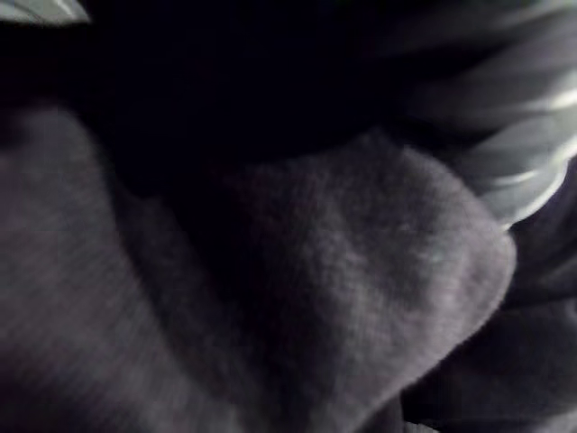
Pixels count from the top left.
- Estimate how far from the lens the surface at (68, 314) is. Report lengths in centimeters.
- 6.1cm
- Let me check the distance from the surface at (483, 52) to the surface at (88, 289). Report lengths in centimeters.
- 11.1cm
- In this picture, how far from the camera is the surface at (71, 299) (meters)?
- 0.063m
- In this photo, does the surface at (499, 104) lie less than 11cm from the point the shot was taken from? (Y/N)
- Y
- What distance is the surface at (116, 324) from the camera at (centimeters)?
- 6.8cm
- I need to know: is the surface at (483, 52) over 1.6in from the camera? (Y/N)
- Y
